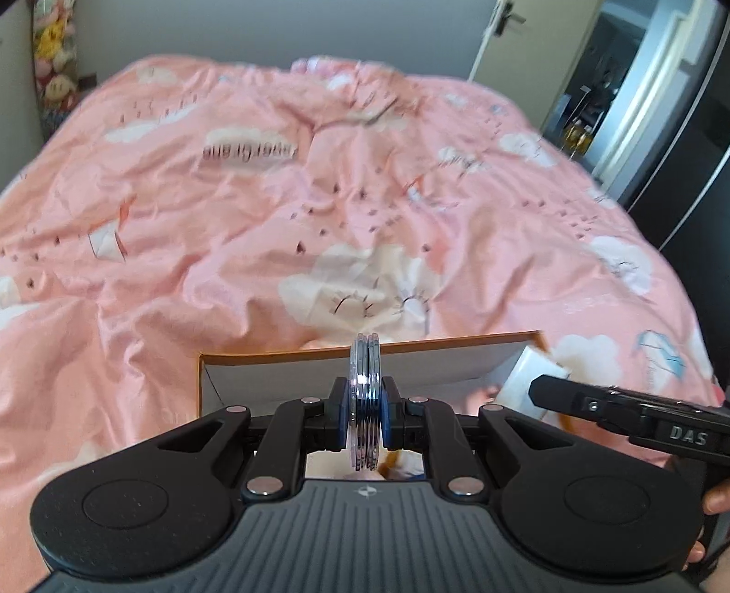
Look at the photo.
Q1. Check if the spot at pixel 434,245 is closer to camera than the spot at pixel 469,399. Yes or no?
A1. no

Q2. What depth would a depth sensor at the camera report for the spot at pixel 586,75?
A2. ~291.3 centimetres

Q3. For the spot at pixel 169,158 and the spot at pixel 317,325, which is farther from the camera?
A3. the spot at pixel 169,158

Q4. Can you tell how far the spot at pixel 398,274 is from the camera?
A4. ~44.2 centimetres

